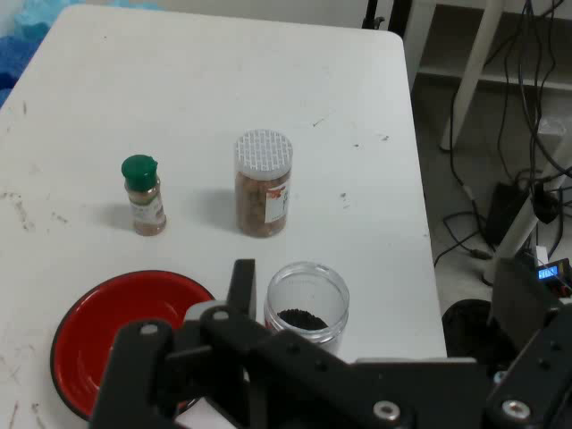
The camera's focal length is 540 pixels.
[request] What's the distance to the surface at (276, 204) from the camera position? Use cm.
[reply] The depth is 60.6 centimeters.
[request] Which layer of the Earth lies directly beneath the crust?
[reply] The mantle
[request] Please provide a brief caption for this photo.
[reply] Containers and a bowl on a table
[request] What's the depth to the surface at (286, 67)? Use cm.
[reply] Roughly 87.1 centimeters.
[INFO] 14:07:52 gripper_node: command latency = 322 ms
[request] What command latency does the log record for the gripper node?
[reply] The recorded command latency is 322 ms.
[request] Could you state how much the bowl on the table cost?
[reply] The price of the bowl cannot be determined from the photo.
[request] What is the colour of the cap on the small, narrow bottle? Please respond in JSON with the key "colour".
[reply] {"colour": "green"}
